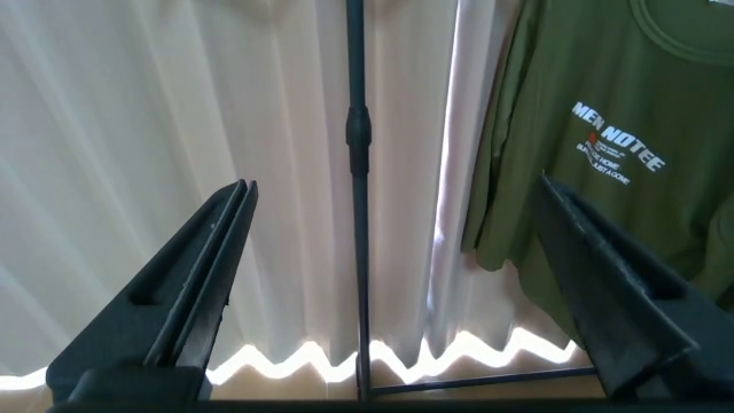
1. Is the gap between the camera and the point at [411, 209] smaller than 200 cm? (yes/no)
Yes.
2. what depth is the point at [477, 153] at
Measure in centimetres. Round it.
74 cm.
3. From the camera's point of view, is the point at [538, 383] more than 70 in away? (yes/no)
No.
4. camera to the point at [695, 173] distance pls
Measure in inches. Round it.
18 in.
